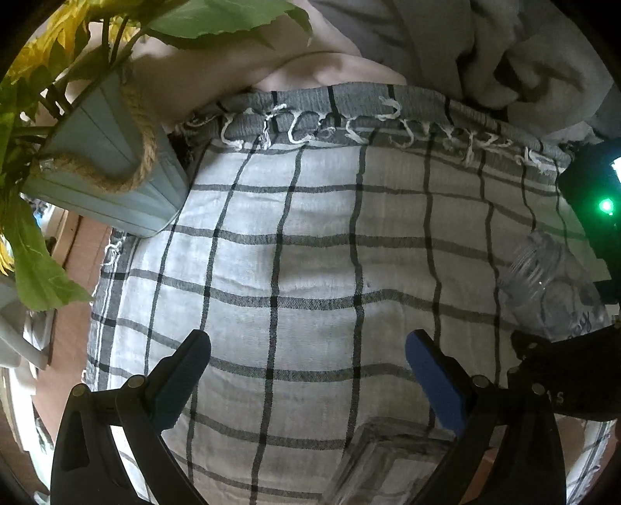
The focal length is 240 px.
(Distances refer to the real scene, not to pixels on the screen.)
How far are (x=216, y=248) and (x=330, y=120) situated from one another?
0.544 ft

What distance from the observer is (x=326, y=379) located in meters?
0.15

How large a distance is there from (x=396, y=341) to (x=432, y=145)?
18.4cm

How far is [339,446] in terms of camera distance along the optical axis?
0.13m

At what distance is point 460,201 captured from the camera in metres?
0.17

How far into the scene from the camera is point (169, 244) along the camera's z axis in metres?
0.21

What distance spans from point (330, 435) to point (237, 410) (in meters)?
0.07

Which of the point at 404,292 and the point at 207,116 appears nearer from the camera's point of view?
the point at 404,292

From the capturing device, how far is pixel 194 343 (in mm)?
88

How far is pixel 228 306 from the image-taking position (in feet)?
0.58

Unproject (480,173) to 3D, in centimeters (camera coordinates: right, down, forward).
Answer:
(17.0, -8.8, 17.7)

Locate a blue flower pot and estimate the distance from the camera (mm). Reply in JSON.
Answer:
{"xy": [113, 175], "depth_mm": 125}

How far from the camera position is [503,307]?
13.9 centimetres

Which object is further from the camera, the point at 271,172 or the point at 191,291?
the point at 271,172

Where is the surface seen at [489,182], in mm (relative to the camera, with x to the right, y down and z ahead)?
(178, -80, 173)

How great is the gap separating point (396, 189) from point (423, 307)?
10.0cm

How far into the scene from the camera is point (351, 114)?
0.650 feet
